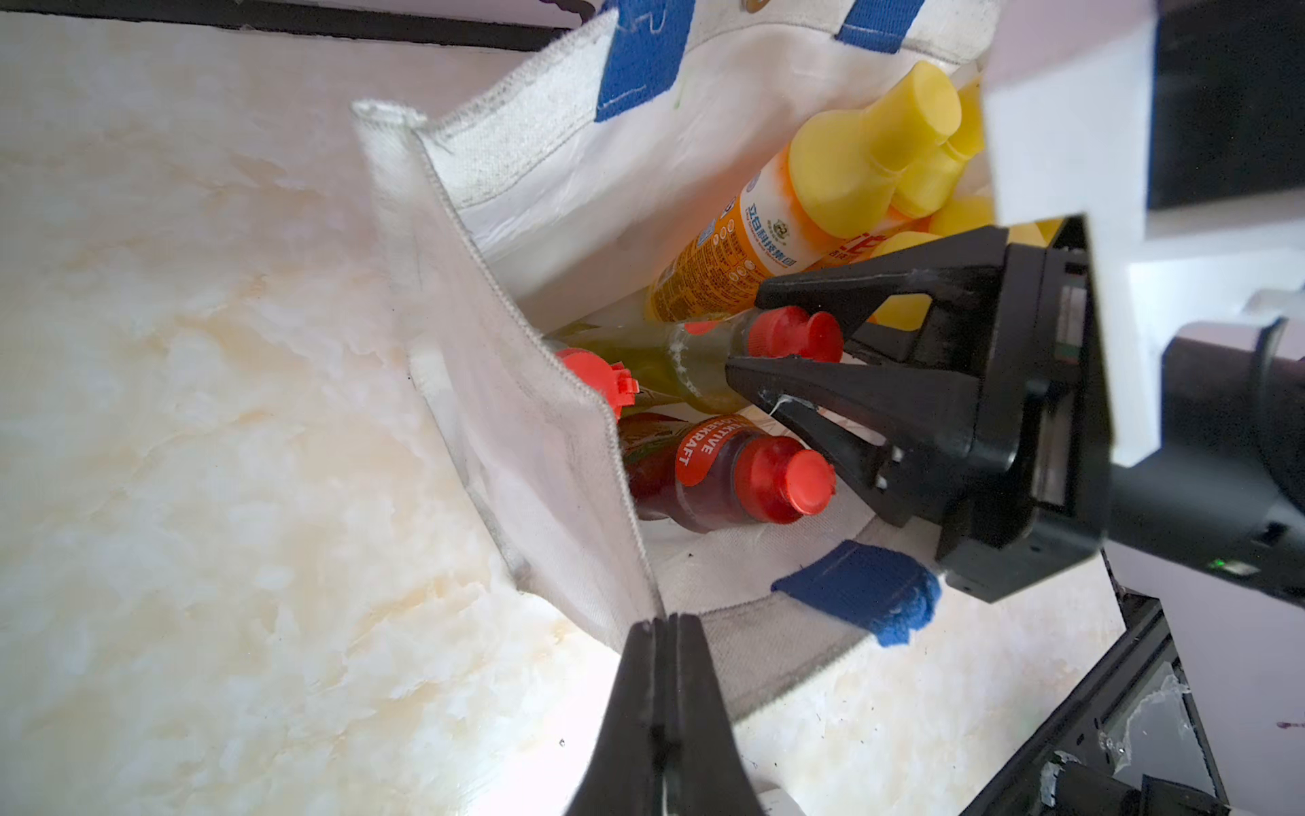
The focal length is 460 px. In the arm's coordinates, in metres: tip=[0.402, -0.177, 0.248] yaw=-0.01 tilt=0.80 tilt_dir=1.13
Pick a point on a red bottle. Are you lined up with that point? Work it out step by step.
Red bottle: at (677, 487)
Where the gripper would land if lowered straight down: (657, 649)
Gap right in the picture ≈ 0.045 m
Gap up in the picture ≈ 0.034 m
Picture right, in the arm's axes = (cos(yaw), sin(yaw)) = (cos(-0.01), sin(-0.01)) = (1.000, -0.010)
Picture up, in the arm's axes = (-sin(yaw), cos(yaw)) = (0.010, 1.000)
Move = gap right × picture right + gap up × picture up = 0.045 × (1.000, -0.010) + 0.034 × (0.010, 1.000) = (0.045, 0.034) m
Target = tip + move = (0.402, -0.177) + (0.045, 0.034) = (0.447, -0.143) m
Length of the move = √(0.045² + 0.034²) = 0.056 m
Lined up (within 0.02 m)? 0.056 ≥ 0.02, so no
